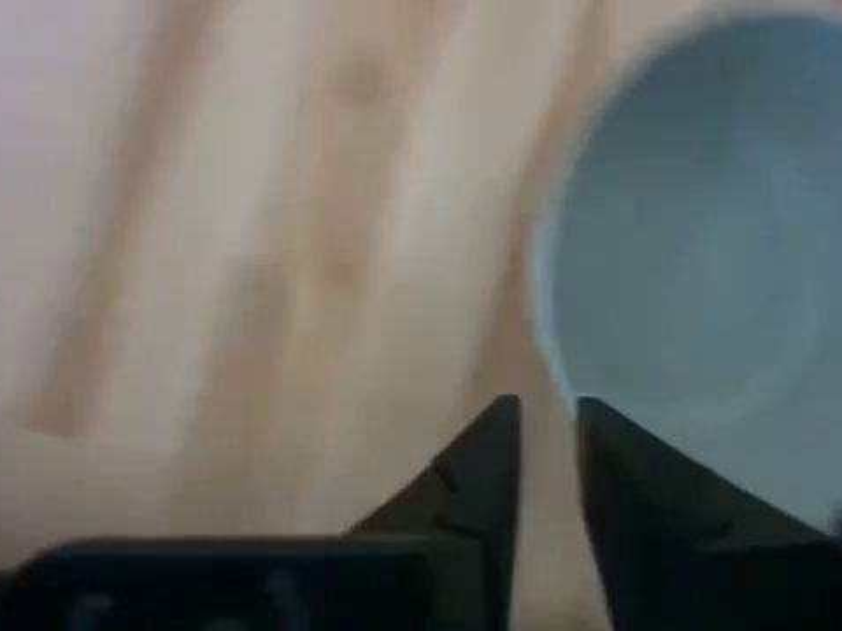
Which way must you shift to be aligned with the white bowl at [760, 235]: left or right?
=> right
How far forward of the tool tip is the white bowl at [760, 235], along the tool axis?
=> 15.2 centimetres
